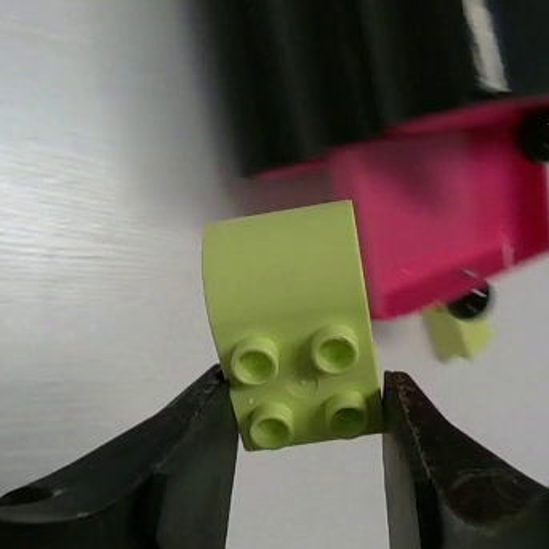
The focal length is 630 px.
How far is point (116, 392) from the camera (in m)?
0.327
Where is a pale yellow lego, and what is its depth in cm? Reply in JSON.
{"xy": [290, 306], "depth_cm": 12.9}
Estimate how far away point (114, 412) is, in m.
0.327
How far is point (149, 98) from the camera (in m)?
0.341
